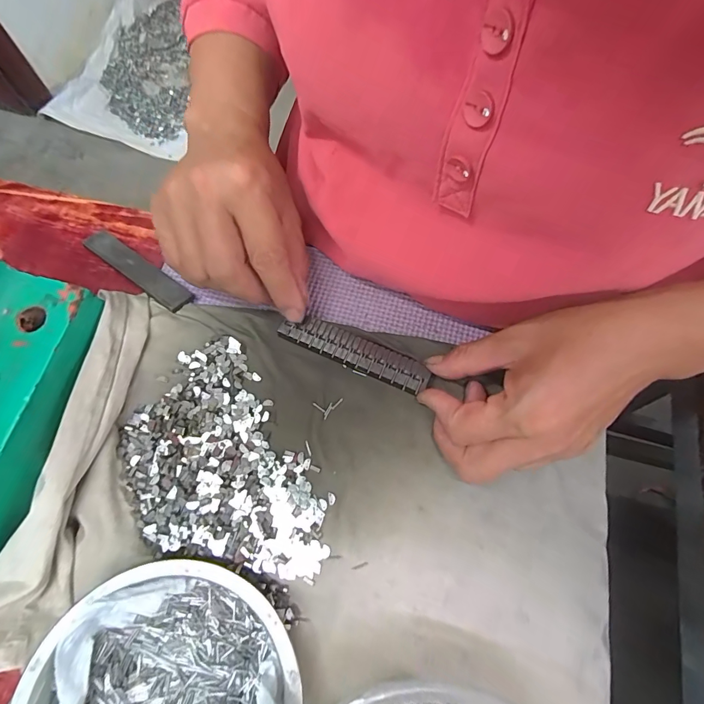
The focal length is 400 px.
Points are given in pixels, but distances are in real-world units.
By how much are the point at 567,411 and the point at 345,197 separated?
16.6 cm

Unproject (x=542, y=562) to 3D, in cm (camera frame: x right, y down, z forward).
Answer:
(10.5, 11.7, 22.3)

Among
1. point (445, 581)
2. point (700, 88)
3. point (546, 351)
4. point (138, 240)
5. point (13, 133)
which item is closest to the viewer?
point (700, 88)

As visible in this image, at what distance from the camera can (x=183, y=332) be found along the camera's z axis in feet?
0.849

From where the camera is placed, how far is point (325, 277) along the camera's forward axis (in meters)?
0.283

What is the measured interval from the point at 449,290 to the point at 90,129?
1.573 meters

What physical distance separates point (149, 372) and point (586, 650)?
0.943 feet

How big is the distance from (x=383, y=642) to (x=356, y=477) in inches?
3.24

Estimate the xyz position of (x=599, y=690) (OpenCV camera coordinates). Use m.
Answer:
(0.127, 0.174, 0.207)

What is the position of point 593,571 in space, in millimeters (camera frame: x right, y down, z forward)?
(137, 124, 228)

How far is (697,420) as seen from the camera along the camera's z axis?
0.794 ft

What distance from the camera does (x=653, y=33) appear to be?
11.6 cm

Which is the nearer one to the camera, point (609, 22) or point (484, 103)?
point (609, 22)

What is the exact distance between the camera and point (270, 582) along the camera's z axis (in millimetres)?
216

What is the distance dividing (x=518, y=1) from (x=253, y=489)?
23.7cm

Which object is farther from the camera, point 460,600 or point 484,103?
point 460,600

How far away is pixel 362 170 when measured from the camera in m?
0.234

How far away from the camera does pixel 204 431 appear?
235 millimetres

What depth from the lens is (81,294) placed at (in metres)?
0.222

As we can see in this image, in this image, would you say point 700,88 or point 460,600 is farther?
point 460,600

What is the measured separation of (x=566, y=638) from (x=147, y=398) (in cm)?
26.7

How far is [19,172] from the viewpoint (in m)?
1.233

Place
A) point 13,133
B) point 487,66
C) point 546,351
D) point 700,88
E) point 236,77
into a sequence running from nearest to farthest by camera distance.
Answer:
point 700,88 < point 487,66 < point 546,351 < point 236,77 < point 13,133
